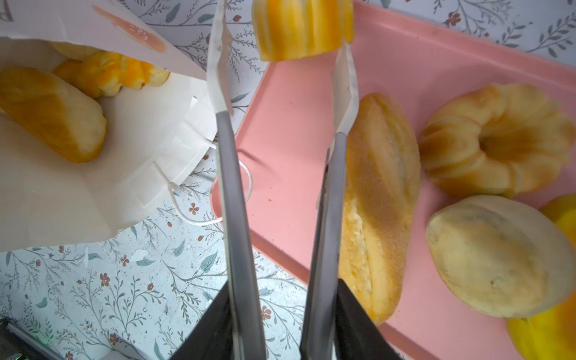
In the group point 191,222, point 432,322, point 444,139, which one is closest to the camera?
point 444,139

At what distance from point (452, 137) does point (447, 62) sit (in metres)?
0.09

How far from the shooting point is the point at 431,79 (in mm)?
198

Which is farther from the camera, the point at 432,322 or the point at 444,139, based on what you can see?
the point at 432,322

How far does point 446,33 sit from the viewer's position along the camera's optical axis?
19.0 cm

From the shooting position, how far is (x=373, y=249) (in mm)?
158

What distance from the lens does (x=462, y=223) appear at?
0.498ft

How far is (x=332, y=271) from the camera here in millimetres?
79

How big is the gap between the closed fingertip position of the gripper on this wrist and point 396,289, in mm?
113

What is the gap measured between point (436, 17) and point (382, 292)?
252 millimetres

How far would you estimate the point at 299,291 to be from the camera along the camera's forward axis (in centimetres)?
22.6

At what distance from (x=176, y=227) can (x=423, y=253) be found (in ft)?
0.95

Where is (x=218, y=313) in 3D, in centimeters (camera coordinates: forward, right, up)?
(7.1, -2.4, -4.6)

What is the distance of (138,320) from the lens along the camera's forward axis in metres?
0.28

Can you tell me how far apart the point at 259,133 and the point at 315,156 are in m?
0.07

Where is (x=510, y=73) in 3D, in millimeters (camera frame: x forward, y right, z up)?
(182, 204, 86)

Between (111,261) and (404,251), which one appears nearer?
(404,251)

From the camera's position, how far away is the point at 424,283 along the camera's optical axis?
19.4cm

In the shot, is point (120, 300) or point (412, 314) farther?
point (120, 300)

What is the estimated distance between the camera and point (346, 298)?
0.08 m

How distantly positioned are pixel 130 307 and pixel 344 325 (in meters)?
0.34

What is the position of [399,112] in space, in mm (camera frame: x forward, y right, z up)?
(169, 95, 50)

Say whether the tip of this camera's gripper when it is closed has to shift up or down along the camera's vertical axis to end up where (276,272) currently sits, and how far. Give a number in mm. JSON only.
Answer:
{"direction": "down", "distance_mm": 55}

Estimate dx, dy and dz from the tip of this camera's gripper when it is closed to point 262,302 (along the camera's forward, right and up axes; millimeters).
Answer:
(141, -27, -89)

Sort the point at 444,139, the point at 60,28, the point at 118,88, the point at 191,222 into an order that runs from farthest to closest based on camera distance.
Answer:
the point at 118,88 → the point at 191,222 → the point at 444,139 → the point at 60,28

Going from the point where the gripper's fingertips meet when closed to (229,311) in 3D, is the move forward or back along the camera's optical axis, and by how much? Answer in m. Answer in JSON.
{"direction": "back", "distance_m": 0.018}

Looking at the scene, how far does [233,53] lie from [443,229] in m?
0.29
